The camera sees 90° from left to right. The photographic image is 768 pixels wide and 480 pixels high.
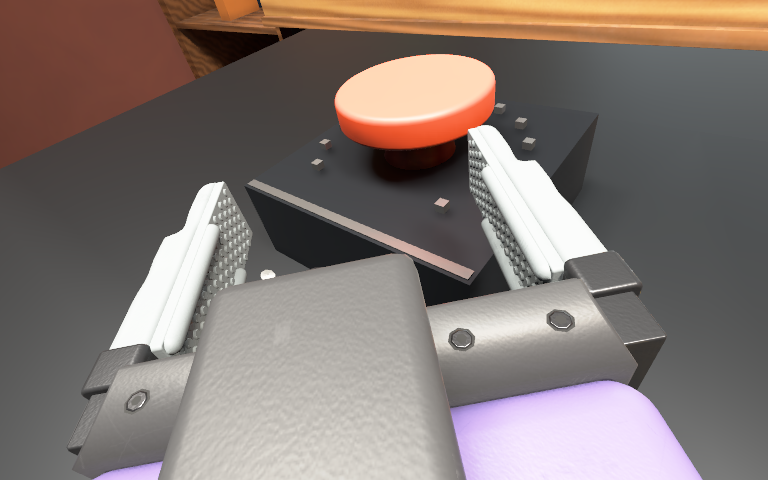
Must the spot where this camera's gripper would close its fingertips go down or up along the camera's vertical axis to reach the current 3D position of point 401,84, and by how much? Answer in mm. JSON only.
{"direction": "up", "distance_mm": 74}

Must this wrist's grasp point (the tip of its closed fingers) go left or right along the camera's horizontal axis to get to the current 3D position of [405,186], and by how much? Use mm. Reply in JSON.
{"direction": "right", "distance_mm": 26}

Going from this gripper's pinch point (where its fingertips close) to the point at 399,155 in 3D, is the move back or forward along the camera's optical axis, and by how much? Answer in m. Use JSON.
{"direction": "forward", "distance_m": 0.096}

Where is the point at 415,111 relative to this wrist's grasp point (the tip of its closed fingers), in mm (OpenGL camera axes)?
(30, 47, -51)

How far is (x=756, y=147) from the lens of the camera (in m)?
0.313

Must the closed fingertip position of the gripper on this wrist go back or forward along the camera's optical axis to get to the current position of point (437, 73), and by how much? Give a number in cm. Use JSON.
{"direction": "forward", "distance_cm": 8.5}

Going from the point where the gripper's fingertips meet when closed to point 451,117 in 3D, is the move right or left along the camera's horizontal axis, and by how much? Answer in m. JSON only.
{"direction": "right", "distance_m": 0.049}

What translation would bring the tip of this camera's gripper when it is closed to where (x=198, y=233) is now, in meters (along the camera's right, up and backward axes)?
(-0.048, -0.020, 0.031)

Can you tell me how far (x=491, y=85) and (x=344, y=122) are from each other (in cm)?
8.7

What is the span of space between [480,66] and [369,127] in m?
0.085

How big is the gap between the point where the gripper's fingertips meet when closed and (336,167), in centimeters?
12.0

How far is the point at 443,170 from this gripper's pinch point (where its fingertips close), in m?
0.107

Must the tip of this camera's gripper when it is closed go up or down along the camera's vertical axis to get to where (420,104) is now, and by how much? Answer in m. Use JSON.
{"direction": "up", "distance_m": 0.053}

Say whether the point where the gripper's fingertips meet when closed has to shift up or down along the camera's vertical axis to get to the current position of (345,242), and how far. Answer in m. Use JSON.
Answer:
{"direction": "down", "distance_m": 0.024}

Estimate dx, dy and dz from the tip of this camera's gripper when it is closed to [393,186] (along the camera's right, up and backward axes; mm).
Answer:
(19, 11, -87)

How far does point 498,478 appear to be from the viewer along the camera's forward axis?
2.03 inches

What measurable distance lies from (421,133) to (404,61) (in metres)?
0.089

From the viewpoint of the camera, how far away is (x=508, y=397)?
6.2cm

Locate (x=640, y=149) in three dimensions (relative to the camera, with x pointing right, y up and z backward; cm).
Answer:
(22.5, 7.9, -33.7)

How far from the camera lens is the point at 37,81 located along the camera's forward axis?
1.822 meters
